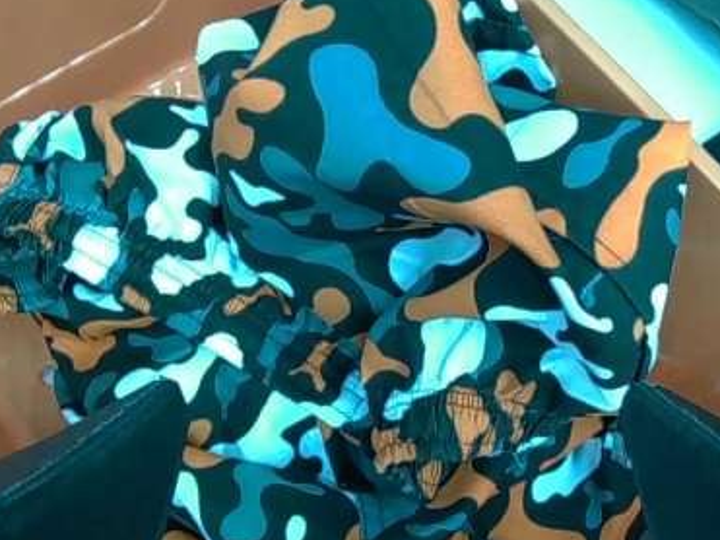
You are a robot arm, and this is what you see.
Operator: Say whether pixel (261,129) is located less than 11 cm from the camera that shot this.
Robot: No
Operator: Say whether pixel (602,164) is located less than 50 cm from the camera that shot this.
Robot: Yes
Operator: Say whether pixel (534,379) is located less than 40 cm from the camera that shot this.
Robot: Yes
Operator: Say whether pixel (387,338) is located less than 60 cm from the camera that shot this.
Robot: Yes
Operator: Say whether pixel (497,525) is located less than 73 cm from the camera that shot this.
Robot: Yes
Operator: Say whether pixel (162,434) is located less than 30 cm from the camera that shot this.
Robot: Yes
